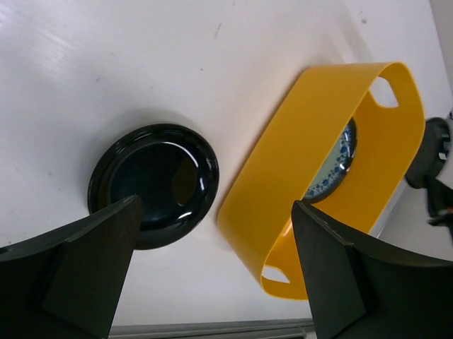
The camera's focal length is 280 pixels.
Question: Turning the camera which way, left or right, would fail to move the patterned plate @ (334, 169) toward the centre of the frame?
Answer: left

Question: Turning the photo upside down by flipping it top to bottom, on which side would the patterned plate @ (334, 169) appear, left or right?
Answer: right

